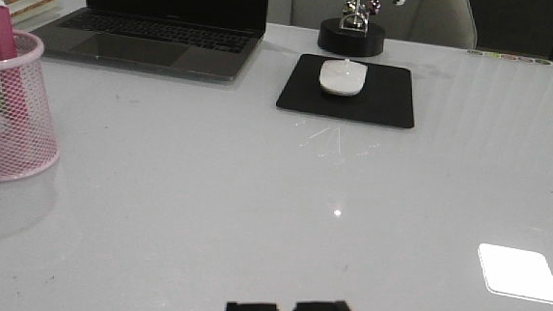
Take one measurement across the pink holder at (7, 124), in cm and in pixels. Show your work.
Actual span ≈ 12.4 cm
Edge pixels: (15, 31), (15, 179)
Apparent span = 179 - 31 = 148 px
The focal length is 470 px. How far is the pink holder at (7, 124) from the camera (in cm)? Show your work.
Distance = focal length × actual span / apparent span = 470 × 12.4 / 148 = 39.4 cm
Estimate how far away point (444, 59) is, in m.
0.769
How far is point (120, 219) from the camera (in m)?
0.371
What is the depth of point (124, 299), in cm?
30.7
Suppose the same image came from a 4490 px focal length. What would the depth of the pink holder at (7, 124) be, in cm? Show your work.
Distance = focal length × actual span / apparent span = 4490 × 12.4 / 148 = 376.2 cm
